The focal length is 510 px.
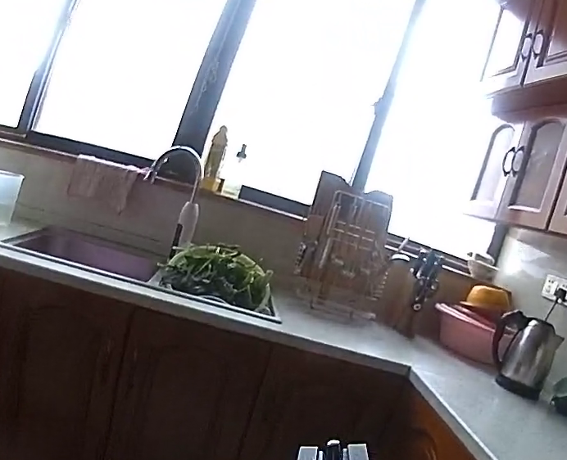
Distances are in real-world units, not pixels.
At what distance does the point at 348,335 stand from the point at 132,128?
1136mm

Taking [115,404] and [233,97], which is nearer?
[115,404]

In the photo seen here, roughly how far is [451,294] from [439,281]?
0.207ft

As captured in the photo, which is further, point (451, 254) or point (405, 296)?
point (451, 254)

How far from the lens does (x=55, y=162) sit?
5.355ft

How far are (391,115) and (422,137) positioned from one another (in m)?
0.157

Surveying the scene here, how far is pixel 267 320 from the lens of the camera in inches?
49.06

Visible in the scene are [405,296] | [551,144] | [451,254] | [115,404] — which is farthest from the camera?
[451,254]

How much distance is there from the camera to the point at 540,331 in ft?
4.202

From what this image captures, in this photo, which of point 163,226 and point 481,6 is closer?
point 163,226

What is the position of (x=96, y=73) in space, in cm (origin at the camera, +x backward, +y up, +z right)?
(-183.2, 63.7, -72.9)

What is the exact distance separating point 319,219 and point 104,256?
66.7cm

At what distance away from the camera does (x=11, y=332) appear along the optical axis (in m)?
1.127

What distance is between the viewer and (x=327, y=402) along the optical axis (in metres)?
1.213

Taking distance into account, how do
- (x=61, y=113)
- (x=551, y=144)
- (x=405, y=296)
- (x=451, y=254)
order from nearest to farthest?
(x=551, y=144) → (x=405, y=296) → (x=61, y=113) → (x=451, y=254)

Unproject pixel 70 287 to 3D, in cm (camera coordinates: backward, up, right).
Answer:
(-113.0, -11.9, -50.8)

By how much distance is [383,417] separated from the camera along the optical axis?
122.3 cm

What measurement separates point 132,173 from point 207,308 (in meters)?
0.674

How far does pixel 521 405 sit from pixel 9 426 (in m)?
1.380

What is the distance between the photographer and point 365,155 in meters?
1.943

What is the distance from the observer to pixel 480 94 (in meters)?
1.706

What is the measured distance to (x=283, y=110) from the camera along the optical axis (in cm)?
190.8

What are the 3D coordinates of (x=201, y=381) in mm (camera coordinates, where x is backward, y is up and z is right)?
(-1186, -364, -205)
